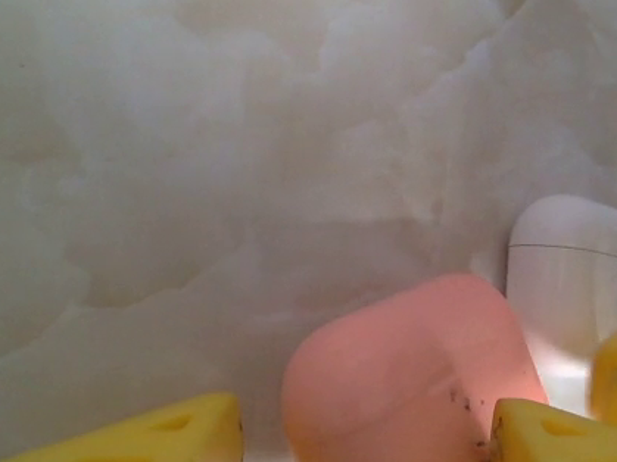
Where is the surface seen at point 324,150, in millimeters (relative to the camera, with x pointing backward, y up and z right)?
(-117, 16, 3)

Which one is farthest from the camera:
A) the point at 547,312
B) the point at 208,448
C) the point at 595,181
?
the point at 595,181

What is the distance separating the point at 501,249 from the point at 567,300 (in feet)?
0.071

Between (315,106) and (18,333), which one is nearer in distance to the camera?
(18,333)

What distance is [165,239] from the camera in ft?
0.327

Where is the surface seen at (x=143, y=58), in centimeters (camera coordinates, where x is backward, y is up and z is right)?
(-9.9, 2.9, -2.7)

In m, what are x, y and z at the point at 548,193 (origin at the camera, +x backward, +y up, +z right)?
(-0.155, 0.010, 0.067)

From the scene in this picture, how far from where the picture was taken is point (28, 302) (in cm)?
8.9

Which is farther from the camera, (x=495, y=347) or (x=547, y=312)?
(x=547, y=312)

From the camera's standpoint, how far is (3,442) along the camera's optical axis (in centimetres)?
8.6

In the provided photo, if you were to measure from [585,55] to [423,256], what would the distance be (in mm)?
92

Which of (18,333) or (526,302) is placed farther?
(526,302)

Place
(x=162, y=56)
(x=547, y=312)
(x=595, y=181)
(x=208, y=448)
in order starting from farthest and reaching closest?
(x=595, y=181), (x=547, y=312), (x=162, y=56), (x=208, y=448)

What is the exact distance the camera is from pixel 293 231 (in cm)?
11.2

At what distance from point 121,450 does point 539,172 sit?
0.124 meters

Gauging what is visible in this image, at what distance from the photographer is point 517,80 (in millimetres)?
150

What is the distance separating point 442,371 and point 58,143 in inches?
2.78

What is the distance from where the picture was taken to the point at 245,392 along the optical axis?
0.106m

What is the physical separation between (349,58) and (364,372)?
68 mm

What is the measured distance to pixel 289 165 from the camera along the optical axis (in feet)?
0.369

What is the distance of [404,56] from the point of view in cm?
12.9

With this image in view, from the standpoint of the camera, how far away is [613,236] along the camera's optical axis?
13.4 centimetres

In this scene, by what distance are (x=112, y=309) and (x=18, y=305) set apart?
1.3 centimetres
